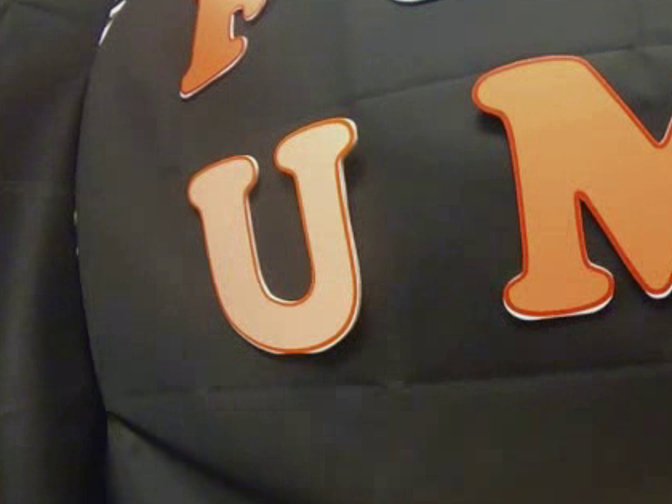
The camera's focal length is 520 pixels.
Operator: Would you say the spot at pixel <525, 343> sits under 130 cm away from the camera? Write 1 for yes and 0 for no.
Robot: 1
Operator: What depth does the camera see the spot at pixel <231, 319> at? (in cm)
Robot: The depth is 82.0 cm.
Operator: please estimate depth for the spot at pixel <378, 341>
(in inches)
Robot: Looks like 26.9 in.
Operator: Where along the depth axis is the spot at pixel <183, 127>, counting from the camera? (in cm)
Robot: Maybe 86.0 cm.
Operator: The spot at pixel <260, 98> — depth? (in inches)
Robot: It's 30.2 in away.
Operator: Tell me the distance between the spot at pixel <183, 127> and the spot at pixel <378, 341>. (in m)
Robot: It comes to 0.540 m.
